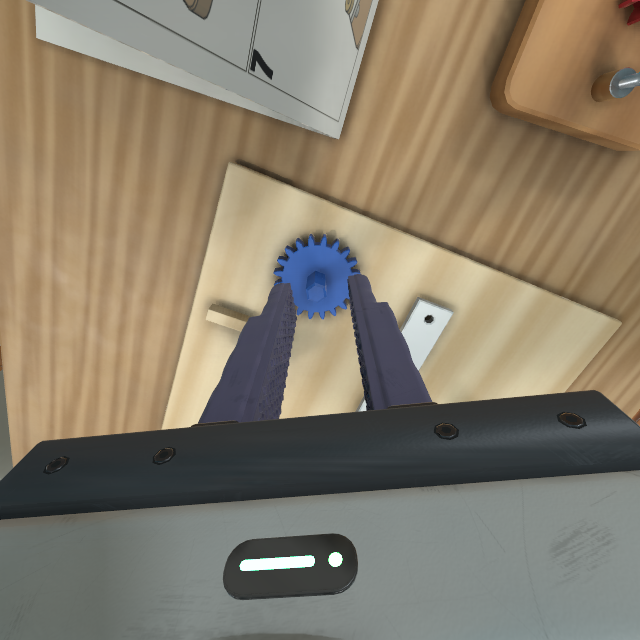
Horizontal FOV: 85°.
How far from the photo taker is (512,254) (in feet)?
0.880

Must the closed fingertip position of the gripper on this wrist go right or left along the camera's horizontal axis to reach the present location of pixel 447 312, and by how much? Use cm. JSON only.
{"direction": "right", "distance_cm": 9.8}

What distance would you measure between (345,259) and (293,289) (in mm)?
45

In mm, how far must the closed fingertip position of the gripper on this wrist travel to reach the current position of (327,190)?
90

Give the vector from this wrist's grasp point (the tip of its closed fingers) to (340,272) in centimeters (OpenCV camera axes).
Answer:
(1.4, -2.2, 4.9)

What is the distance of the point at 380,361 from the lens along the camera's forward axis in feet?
0.377

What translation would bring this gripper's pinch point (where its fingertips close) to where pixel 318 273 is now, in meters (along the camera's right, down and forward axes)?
(-0.002, -0.021, 0.046)

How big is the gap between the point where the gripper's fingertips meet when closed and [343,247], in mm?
68

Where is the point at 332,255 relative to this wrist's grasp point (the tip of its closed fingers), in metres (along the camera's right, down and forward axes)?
(0.008, -0.033, 0.044)

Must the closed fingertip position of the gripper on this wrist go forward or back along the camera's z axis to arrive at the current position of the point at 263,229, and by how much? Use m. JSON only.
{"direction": "forward", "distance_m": 0.047}

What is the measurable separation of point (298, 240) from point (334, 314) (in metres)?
0.063

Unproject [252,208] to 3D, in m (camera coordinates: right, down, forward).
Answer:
(-0.048, -0.079, 0.248)

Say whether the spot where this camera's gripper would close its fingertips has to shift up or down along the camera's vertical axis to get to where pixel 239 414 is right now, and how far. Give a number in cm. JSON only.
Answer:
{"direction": "down", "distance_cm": 4.0}

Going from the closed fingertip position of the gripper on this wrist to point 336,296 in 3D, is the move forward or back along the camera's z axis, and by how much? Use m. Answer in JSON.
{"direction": "forward", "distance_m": 0.057}

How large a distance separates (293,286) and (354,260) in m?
0.049

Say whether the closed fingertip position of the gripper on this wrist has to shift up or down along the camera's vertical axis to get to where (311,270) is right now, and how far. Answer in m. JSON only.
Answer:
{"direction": "up", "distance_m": 0.023}

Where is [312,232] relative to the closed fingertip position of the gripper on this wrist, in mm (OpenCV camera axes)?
(-6, -51, 47)

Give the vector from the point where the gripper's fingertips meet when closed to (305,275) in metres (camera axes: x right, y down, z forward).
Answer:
(-0.012, -0.020, 0.051)

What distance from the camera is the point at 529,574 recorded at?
0.148 ft

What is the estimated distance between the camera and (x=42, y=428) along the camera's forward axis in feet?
1.138
